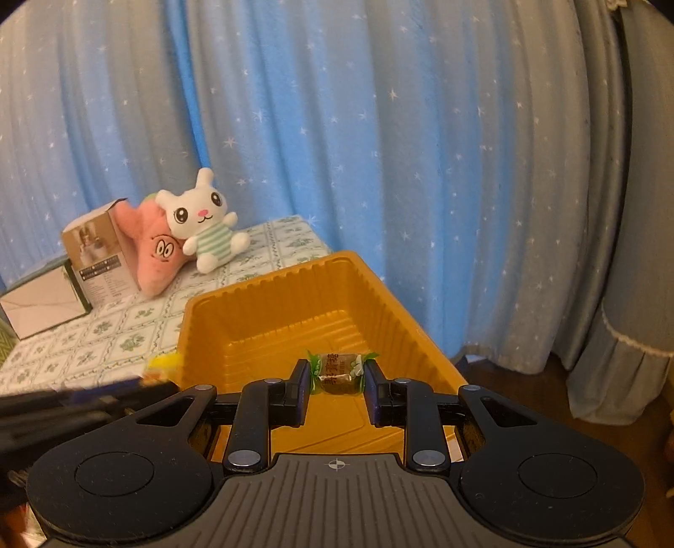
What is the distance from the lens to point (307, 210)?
0.79m

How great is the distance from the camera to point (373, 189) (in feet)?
2.56

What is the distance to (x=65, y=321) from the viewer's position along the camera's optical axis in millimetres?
496

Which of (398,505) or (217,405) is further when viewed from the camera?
(217,405)

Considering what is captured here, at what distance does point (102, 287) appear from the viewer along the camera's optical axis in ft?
1.71

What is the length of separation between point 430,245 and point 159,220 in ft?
2.17

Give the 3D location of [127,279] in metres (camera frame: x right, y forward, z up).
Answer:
(-0.414, 0.532, 0.025)

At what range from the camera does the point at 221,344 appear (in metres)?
0.35

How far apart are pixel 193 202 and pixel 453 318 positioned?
2.858ft

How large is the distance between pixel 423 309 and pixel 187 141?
0.80 metres

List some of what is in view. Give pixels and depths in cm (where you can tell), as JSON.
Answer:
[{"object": "pink plush carrot", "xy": [156, 257], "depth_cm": 52.0}, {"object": "clear green-ended wrapper", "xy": [339, 373]}, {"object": "cardboard box", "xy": [97, 261], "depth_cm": 49.5}, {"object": "white plush bunny", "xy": [202, 224], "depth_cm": 51.6}]

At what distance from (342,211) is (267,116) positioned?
0.31 meters

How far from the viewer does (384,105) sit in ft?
2.13

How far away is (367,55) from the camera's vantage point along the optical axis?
1.929 feet

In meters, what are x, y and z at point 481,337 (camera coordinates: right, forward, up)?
(0.555, 1.105, -0.171)

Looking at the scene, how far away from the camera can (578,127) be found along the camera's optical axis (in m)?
0.57

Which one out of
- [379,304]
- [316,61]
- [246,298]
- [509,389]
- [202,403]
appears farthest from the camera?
[509,389]

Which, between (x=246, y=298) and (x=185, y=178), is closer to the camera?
(x=246, y=298)
